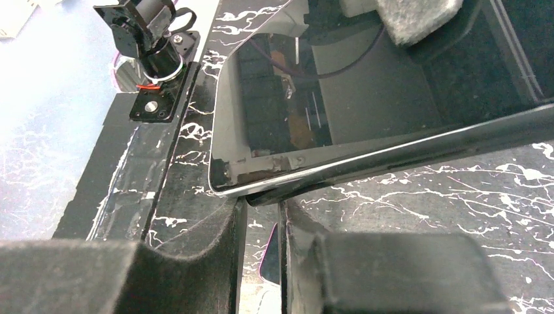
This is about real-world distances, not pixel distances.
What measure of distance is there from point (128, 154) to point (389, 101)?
418 millimetres

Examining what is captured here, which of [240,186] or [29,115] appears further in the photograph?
[29,115]

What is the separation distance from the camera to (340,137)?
0.071 meters

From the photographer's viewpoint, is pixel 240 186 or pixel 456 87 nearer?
pixel 456 87

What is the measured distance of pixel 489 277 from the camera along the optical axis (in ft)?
0.102

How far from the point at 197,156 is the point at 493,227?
1.186 feet

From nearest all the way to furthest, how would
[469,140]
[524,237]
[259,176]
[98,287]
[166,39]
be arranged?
[98,287] < [469,140] < [259,176] < [524,237] < [166,39]

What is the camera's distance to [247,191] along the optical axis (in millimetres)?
97

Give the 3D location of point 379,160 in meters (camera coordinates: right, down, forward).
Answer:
(0.023, 0.000, 0.063)

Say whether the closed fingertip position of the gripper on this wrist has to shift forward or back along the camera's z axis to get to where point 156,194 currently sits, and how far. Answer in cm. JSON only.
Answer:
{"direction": "forward", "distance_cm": 22.0}

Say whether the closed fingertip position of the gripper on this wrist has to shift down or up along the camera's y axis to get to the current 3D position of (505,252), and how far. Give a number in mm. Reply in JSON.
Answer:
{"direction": "down", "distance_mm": 78}

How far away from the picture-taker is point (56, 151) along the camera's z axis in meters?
0.423

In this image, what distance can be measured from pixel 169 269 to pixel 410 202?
0.329 m

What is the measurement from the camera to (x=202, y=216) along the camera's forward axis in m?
0.347

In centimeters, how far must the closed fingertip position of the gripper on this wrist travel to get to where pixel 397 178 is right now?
24.4

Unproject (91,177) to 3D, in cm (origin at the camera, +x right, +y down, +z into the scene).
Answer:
(-25.9, 2.5, 39.2)

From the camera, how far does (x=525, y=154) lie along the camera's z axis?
13.21 inches

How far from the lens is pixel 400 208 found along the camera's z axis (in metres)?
0.323

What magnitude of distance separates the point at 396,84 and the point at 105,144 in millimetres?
452

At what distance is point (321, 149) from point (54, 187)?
45.5cm

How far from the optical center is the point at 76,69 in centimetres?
51.1

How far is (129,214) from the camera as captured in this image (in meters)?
0.360

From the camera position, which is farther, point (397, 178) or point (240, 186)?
point (397, 178)

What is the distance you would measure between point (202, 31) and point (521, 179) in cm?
52.9

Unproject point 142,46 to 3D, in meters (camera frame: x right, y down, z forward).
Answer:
(-0.182, -0.153, 0.379)

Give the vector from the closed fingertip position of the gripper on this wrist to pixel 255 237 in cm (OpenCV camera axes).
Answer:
(-1.7, 7.1, 17.7)

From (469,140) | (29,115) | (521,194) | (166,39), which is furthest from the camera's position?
(29,115)
